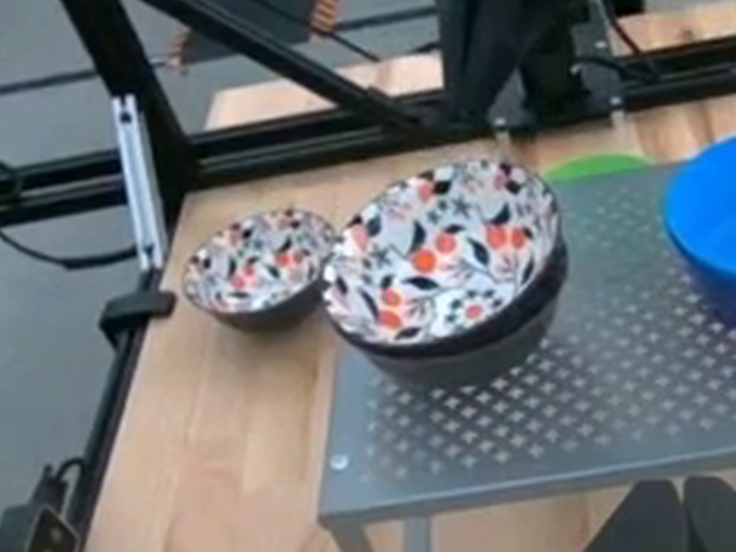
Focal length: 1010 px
For the log: distance between the spot at pixel column 725, row 550 and the dark bowl near column 463, row 344, in cm? A rough figure will do.
37

Camera distance of the spot at pixel column 725, row 550, in cm? A rough figure will do.
8

Which is at a greater distance from the camera, the spot at pixel column 681, row 400 or the spot at pixel column 222, row 466?
spot at pixel column 222, row 466

Could you check which is nearer to the camera, the spot at pixel column 631, row 247 or the dark bowl near column 463, row 344?
dark bowl near column 463, row 344

